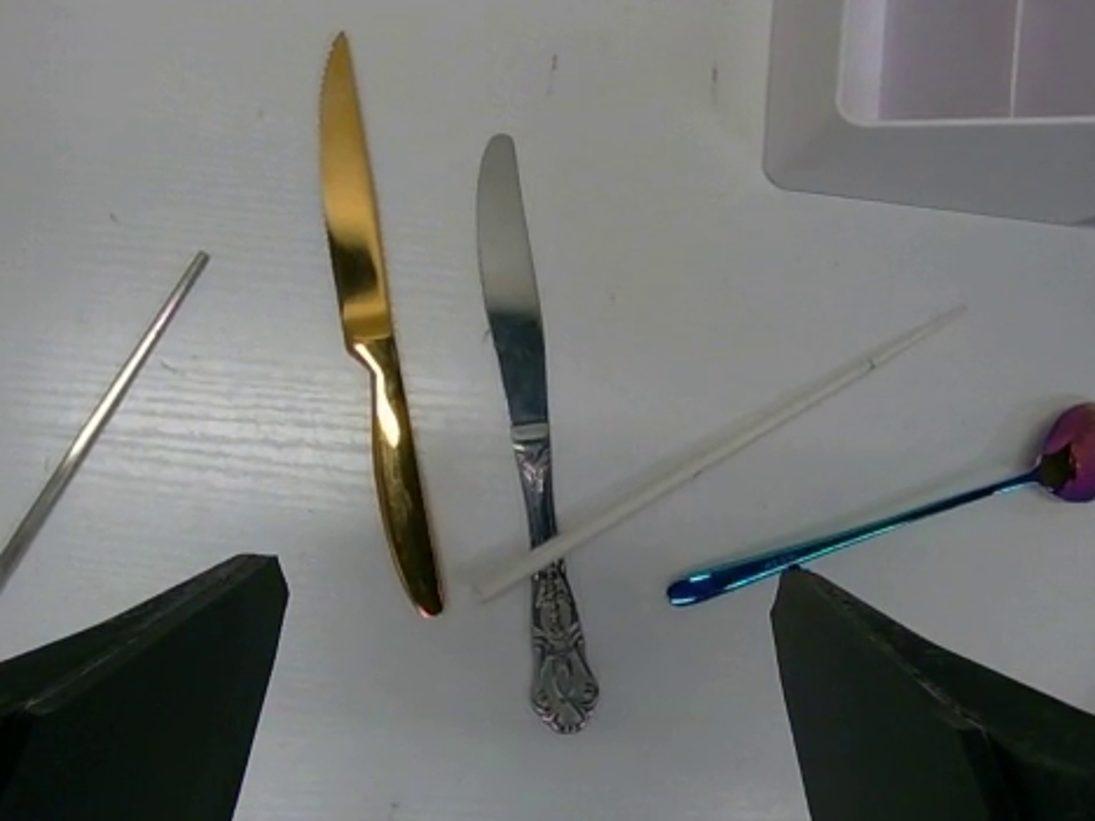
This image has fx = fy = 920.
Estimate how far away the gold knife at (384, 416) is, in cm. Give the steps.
Physical size ≈ 20.3 cm
Endpoints: (325, 67), (417, 606)
Size in pixels = √((417 - 325)² + (606 - 67)²) = 547 px
Distance = focal length × physical size / size in pixels = 920 × 20.3 / 547 = 34.1 cm
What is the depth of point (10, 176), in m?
0.324
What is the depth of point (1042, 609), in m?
0.385
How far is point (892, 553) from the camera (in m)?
0.375
